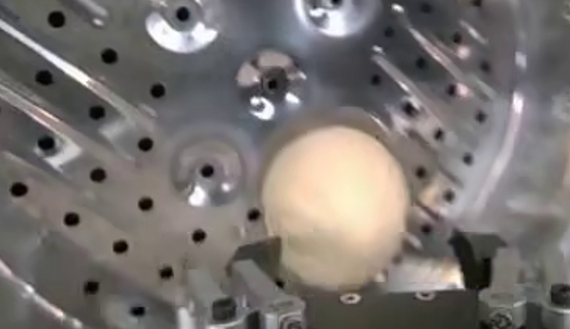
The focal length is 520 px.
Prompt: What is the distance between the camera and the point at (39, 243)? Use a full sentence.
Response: The point at (39, 243) appears at a camera distance of 23.6 centimetres.

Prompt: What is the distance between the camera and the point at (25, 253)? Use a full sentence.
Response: The point at (25, 253) appears at a camera distance of 23.5 centimetres.

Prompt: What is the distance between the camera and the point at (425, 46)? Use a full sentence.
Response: The point at (425, 46) appears at a camera distance of 25.5 centimetres.

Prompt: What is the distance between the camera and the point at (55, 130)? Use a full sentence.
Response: The point at (55, 130) appears at a camera distance of 22.8 centimetres.

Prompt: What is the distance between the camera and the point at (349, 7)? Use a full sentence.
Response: The point at (349, 7) appears at a camera distance of 24.1 centimetres.

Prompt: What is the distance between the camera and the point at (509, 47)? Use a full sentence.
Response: The point at (509, 47) appears at a camera distance of 25.6 centimetres.

